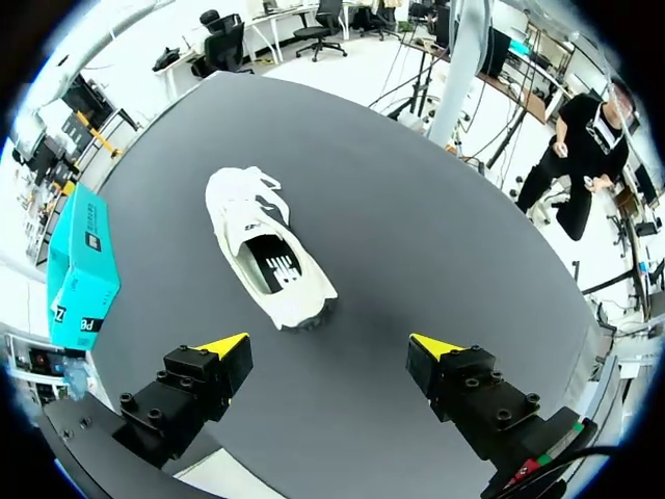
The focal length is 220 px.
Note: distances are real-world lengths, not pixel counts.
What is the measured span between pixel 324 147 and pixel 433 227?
24.3 cm

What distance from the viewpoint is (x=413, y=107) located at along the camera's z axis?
3.569 feet

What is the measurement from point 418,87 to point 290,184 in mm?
1183

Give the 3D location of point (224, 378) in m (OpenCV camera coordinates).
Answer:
(-0.045, 0.053, 0.075)

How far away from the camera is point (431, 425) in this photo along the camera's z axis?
216 mm

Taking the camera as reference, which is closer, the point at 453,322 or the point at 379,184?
the point at 453,322

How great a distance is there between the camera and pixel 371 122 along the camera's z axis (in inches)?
15.61

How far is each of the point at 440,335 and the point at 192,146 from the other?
661 millimetres

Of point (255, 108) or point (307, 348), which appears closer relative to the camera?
point (307, 348)

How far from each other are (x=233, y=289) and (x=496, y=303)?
407 millimetres

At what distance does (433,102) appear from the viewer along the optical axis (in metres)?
1.500

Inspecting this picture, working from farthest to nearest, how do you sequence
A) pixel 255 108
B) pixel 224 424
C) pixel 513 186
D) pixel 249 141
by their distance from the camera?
pixel 513 186 → pixel 255 108 → pixel 249 141 → pixel 224 424

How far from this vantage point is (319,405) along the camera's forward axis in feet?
0.800

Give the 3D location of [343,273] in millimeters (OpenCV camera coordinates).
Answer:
(18, 26, 301)

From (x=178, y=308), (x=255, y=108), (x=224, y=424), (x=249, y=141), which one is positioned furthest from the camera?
(x=255, y=108)

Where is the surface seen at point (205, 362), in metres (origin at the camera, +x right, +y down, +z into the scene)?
(-0.046, 0.039, 0.064)

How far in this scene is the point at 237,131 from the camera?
425mm

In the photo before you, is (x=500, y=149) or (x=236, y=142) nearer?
(x=236, y=142)

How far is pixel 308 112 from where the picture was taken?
422 mm

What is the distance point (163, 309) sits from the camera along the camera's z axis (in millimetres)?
302

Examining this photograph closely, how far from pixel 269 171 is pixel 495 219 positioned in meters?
0.420

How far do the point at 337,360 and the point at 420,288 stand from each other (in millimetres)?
149

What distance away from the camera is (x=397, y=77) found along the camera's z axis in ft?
5.629
